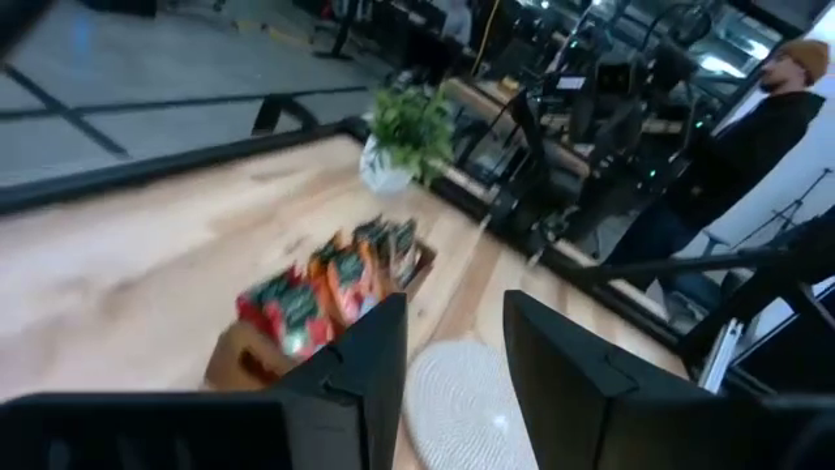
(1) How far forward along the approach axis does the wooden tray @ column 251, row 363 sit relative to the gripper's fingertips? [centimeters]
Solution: about 13.9 cm
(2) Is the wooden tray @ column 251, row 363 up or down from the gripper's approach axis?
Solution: down
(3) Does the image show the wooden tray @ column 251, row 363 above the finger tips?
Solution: no
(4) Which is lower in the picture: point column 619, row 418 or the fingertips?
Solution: point column 619, row 418
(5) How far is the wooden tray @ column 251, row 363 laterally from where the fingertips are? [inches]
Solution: 4.9 in to the left
